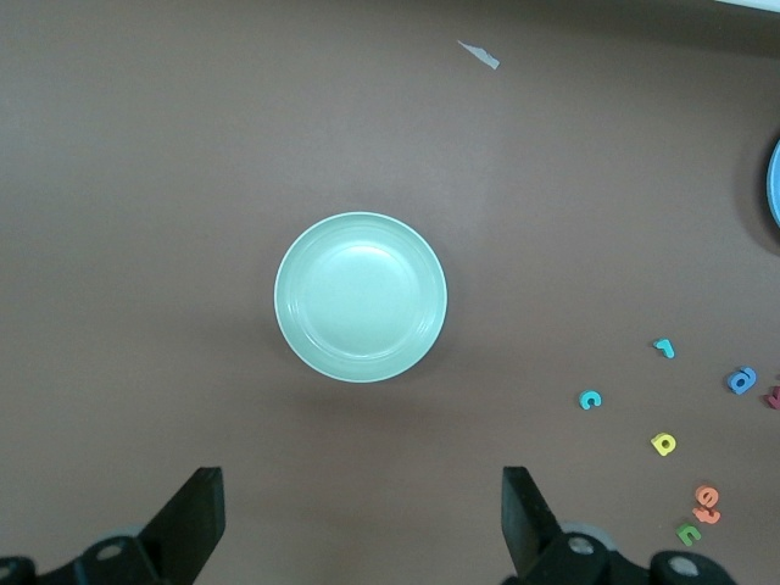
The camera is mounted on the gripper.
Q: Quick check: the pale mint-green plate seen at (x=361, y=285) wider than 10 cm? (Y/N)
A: Y
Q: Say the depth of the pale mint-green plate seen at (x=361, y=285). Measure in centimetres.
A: 56.1
